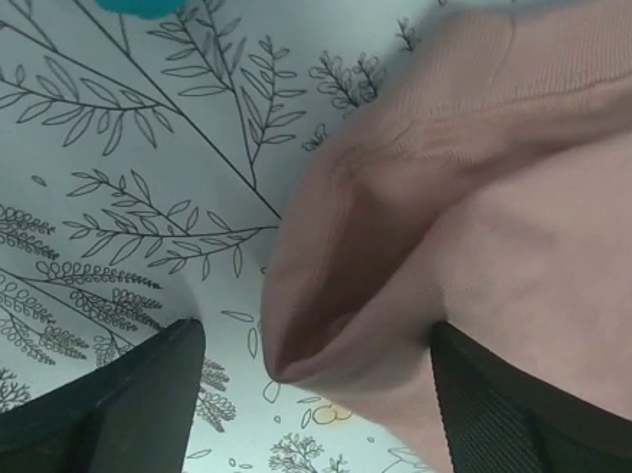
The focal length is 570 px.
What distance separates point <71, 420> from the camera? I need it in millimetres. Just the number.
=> 81
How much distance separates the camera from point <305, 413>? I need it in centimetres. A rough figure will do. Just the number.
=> 17
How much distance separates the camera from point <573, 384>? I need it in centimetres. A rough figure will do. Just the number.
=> 17
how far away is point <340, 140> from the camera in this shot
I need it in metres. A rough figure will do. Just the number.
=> 0.13
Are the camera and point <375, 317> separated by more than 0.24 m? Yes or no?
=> No
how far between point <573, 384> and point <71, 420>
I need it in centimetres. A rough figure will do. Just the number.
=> 15
